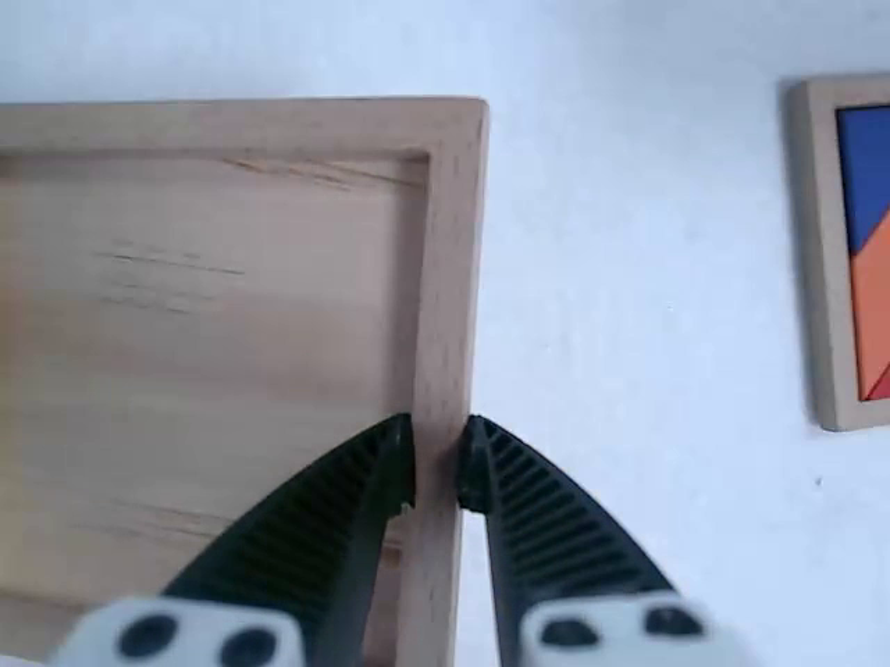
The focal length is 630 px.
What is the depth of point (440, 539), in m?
0.136
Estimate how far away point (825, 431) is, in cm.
21.6
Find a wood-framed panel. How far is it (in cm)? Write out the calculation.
Position in the image: (846, 250)
Edge pixels: (835, 75), (835, 431)
Size in pixels = 431 - 75 = 356 px
True size ≈ 11.7 cm
Depth = focal length · true size / size in pixels = 630 · 11.7 / 356 = 20.7 cm
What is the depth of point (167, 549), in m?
0.156
